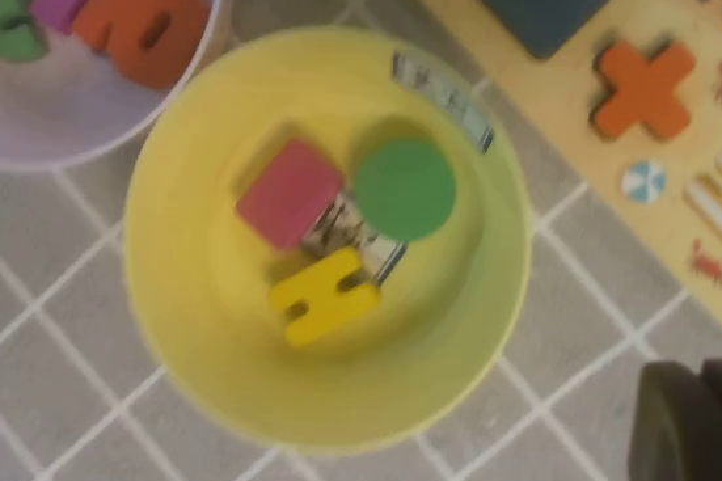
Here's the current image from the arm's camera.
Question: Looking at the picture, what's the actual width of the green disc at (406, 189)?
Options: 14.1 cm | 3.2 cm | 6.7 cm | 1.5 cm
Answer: 3.2 cm

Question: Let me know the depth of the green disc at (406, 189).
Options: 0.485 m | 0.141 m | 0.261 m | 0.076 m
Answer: 0.261 m

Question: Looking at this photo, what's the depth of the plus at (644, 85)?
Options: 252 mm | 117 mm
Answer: 252 mm

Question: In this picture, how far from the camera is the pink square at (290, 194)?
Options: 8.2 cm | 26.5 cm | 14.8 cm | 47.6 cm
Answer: 26.5 cm

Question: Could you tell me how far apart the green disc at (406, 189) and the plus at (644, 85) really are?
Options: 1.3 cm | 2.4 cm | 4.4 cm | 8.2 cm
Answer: 8.2 cm

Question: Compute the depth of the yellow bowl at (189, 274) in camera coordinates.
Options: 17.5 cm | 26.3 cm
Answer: 26.3 cm

